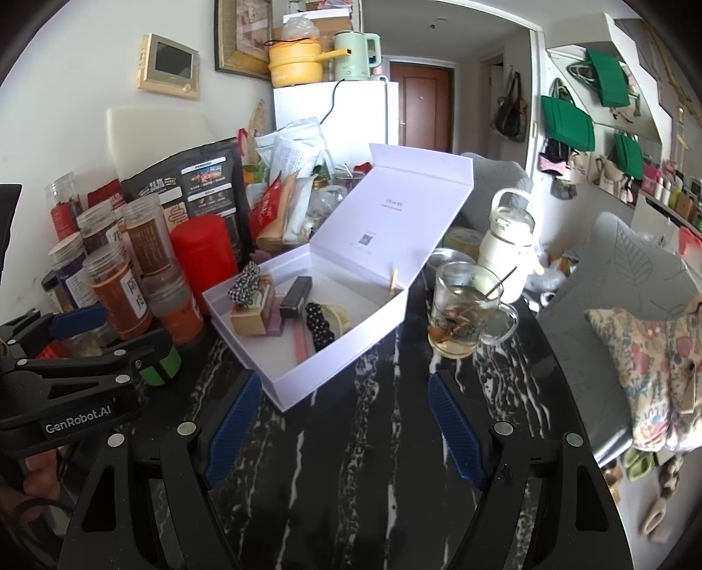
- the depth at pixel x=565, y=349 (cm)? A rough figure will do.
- 43 cm
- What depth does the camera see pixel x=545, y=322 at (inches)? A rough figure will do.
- 20 in
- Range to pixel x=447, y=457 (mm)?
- 235 mm
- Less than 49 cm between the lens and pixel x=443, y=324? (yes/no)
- yes
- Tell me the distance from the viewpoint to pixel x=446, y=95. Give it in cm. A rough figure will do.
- 281 cm
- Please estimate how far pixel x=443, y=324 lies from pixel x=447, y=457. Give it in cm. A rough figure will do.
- 16 cm
